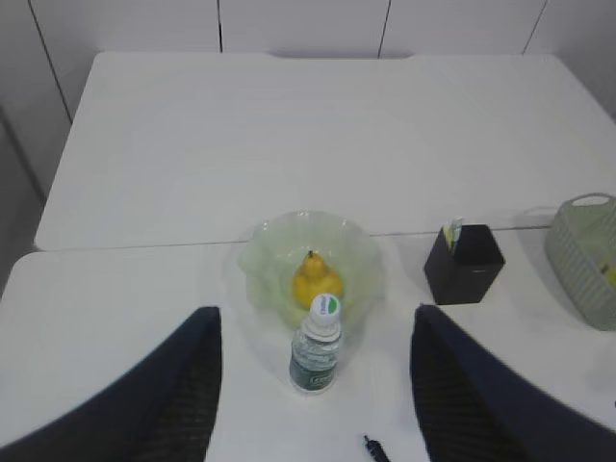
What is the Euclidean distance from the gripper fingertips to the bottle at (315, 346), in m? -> 0.432 metres.
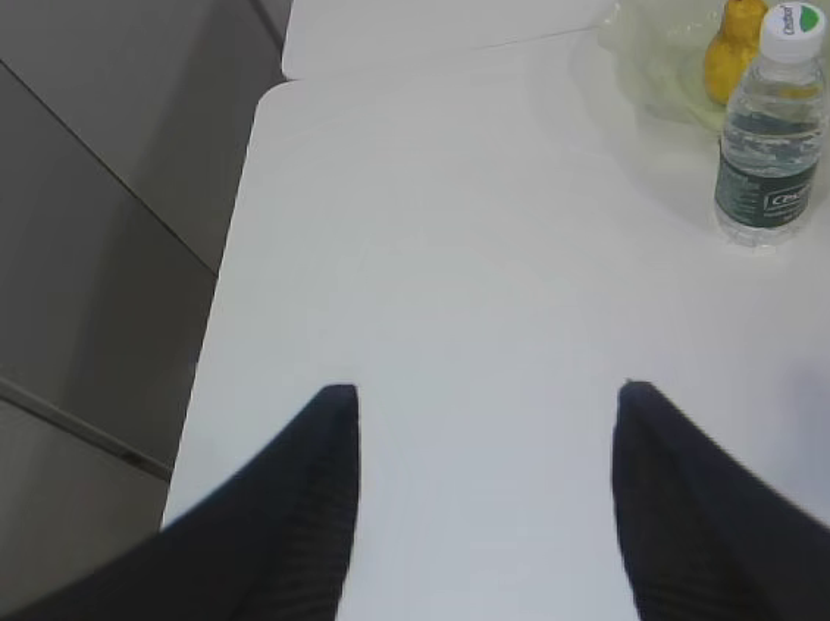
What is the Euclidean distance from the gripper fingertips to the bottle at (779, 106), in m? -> 0.356 metres.
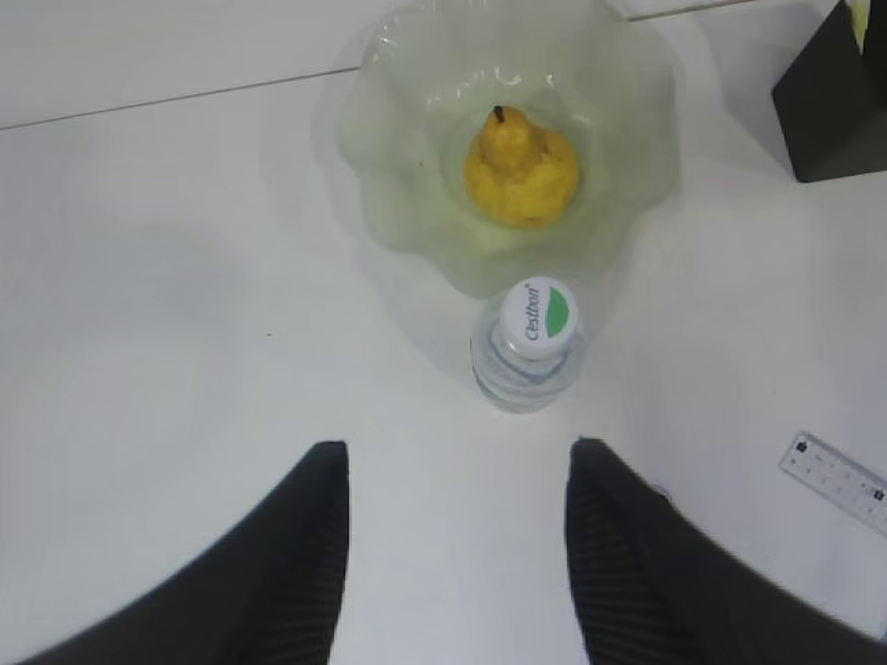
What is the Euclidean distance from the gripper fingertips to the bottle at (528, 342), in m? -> 0.163 metres.
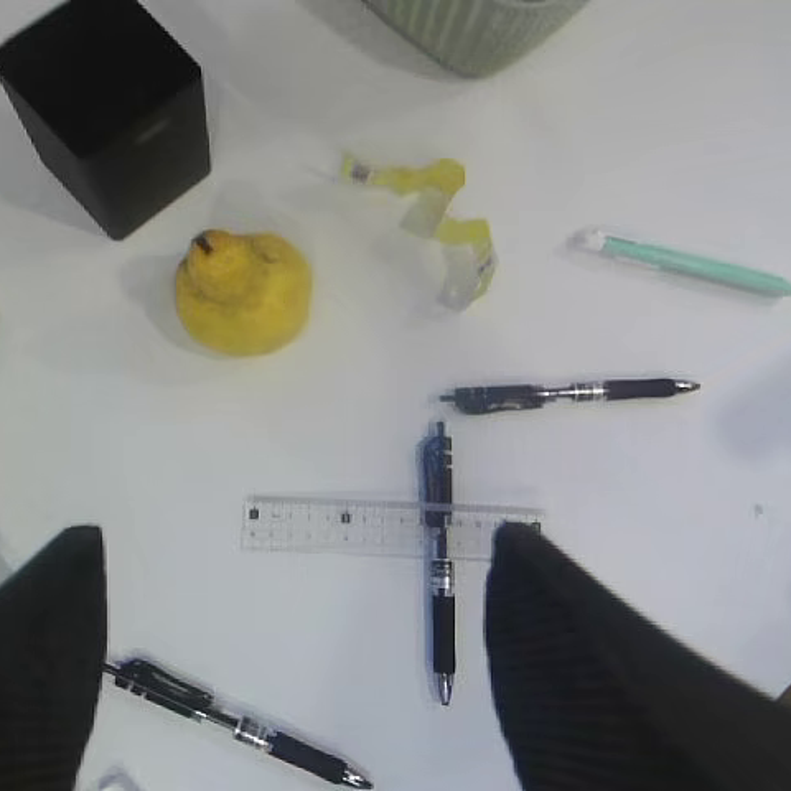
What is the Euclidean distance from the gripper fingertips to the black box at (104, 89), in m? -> 0.323 metres.
